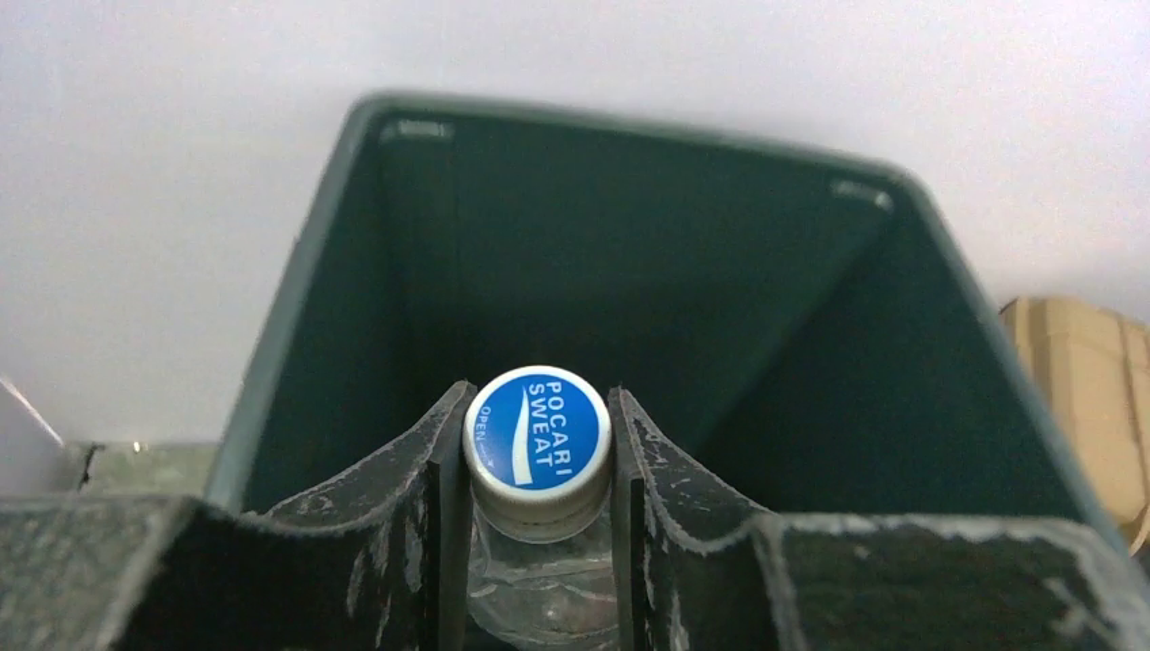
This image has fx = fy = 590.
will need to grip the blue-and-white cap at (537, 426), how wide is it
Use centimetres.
It measures about 2.6 cm.

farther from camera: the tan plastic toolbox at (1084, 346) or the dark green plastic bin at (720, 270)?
The tan plastic toolbox is the farther one.

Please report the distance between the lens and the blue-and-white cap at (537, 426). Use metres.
The depth is 0.111 m.

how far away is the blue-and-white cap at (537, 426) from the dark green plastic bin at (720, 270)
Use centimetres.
Around 29.6 cm.

